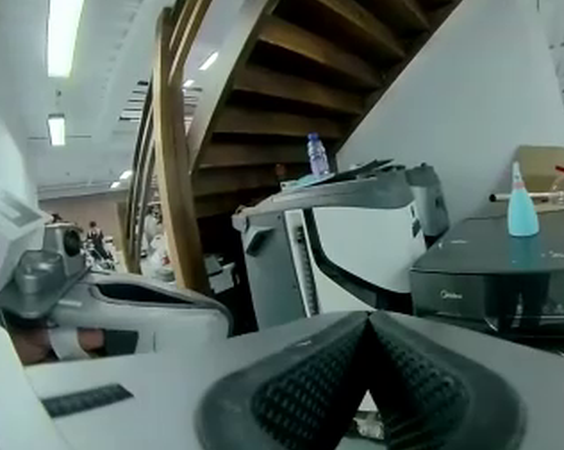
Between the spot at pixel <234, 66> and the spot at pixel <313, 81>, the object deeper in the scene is the spot at pixel <313, 81>.
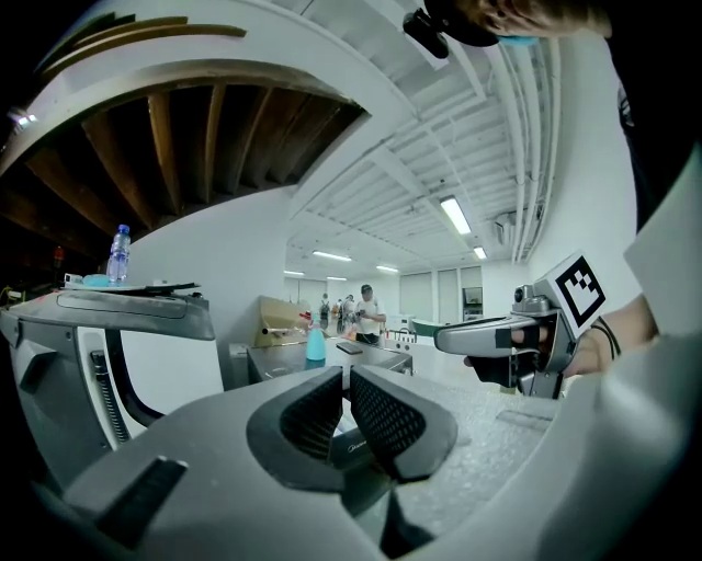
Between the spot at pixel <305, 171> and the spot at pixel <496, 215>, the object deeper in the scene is the spot at pixel <496, 215>.
